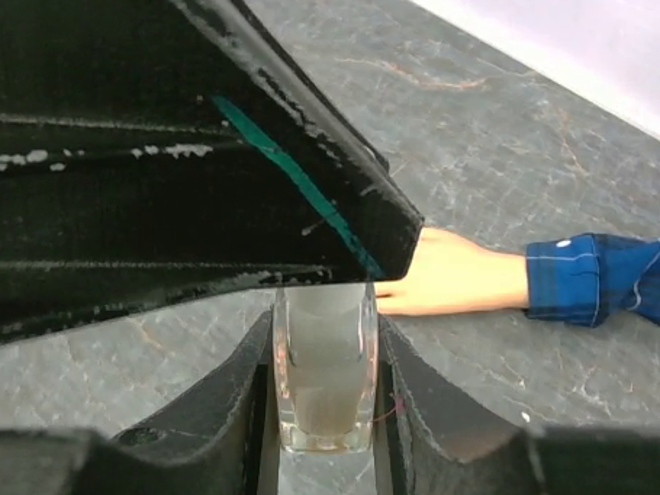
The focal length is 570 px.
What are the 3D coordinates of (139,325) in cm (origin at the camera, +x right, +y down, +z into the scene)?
(-16.2, 6.7, 48.6)

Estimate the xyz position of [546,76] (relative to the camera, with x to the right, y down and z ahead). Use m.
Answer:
(0.252, -0.200, 0.657)

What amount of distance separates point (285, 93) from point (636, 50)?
0.64 m

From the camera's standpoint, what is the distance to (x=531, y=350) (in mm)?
469

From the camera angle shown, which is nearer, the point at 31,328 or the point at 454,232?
the point at 31,328

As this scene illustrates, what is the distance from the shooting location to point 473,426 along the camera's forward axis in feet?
0.26

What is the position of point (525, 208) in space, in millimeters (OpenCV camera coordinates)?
(191, -38, 551)

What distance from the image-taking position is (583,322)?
456 mm

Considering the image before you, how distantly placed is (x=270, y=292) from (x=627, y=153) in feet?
1.31

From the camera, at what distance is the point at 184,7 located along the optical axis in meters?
0.07

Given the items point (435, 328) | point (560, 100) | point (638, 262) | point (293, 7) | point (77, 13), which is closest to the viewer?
point (77, 13)

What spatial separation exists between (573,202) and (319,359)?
1.678ft

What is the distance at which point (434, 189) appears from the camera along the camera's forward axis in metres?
0.56

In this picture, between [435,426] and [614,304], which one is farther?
[614,304]

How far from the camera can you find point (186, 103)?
0.07 meters

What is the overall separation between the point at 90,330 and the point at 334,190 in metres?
0.45

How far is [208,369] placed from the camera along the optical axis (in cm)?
46.3

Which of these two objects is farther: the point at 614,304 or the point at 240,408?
the point at 614,304

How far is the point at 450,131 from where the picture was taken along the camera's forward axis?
609 mm

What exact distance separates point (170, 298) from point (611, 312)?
44.1cm

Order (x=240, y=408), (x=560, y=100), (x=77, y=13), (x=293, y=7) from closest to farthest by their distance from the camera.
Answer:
(x=77, y=13)
(x=240, y=408)
(x=560, y=100)
(x=293, y=7)

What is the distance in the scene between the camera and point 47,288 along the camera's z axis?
0.260ft

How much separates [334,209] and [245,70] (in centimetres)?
2.6
